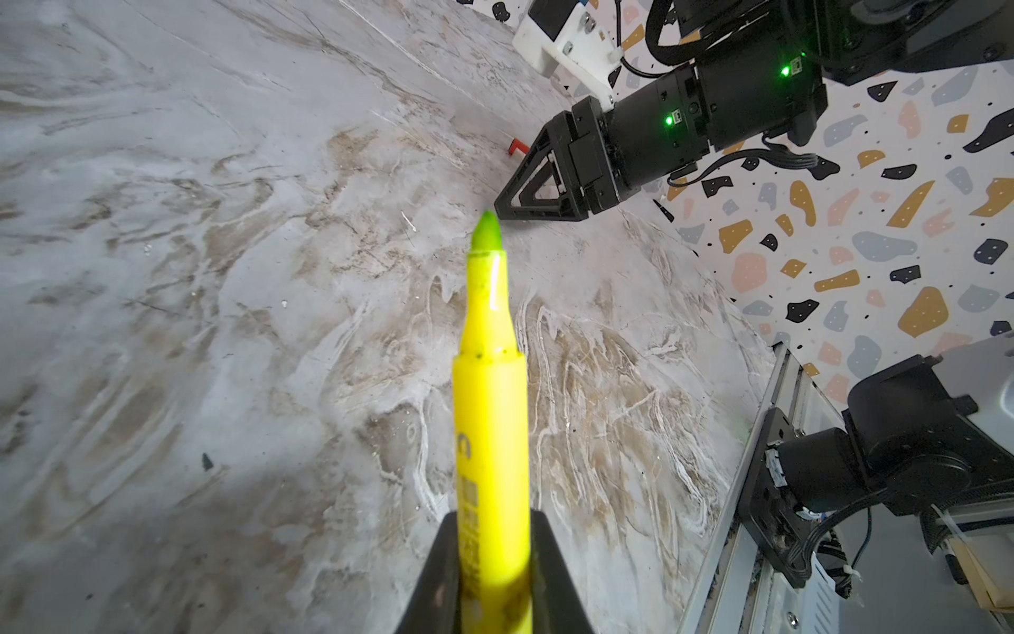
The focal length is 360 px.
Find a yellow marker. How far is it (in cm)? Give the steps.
Pixel: (491, 379)
Edges: (455, 424), (527, 422)
Apparent span = √((527 - 455)² + (424 - 422)²) = 72 px
Real span ≈ 1.4 cm
Distance from the camera = focal length · real span / apparent span = 360 · 1.4 / 72 = 7.0 cm
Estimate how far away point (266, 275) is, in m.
0.189
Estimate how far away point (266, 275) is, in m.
0.189
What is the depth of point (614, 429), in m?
0.275
